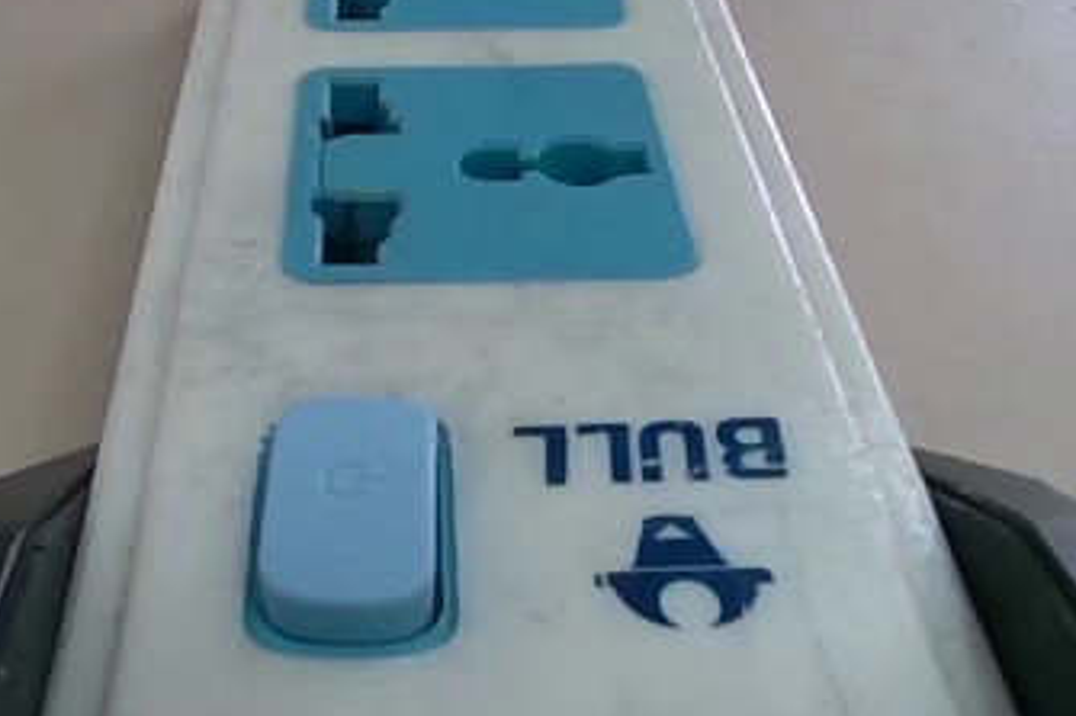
Input: Would making a life-size cutout of the switch as large as the power strip really is require scaling it down?
Output: No
Input: If you stood in front of the camera looking at it, would the switch be on your left?
Output: No
Input: To slide the switch away from the centre of the photo, which side of it should I push, right or left?
Output: Right
